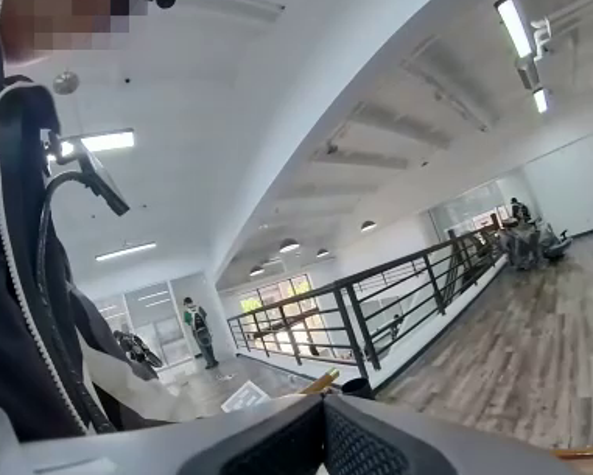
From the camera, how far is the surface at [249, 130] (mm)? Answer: Looks like 2809mm.
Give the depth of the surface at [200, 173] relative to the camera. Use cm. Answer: That's 416.2cm.
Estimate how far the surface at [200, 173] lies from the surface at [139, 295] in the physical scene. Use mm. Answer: My estimate is 3119mm.
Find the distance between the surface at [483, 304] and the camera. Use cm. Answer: Estimated at 250.3cm.
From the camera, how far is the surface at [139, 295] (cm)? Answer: Depth: 486.4cm.
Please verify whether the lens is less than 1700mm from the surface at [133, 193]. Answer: No.
